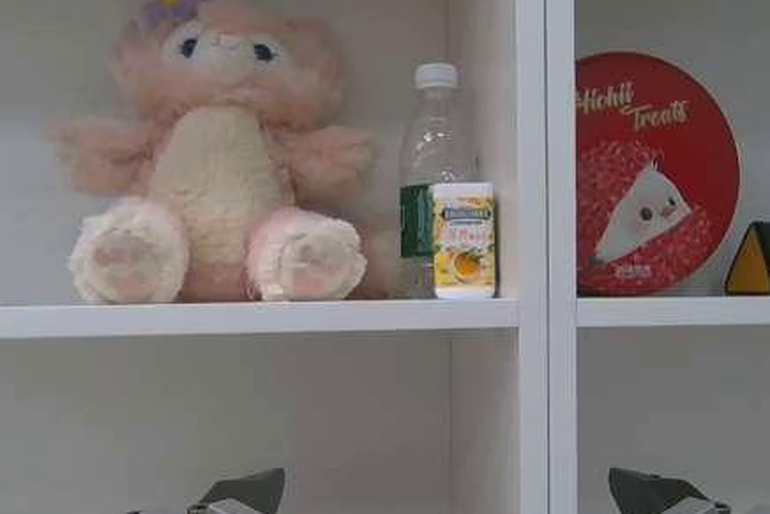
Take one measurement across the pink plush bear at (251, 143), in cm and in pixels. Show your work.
Real size ≈ 23.6 cm
Opposite edges: (59, 147), (371, 141)
Size in the image = √((371 - 59)² + (147 - 141)²) = 312 px
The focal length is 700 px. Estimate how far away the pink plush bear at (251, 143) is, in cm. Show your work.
Distance = focal length × real size / size in the image = 700 × 23.6 / 312 = 52.9 cm
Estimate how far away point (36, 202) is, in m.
0.621
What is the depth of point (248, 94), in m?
0.534
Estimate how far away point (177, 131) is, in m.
0.535
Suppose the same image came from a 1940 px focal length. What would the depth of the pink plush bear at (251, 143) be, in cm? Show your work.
Distance = focal length × real size / size in the image = 1940 × 23.6 / 312 = 146.7 cm
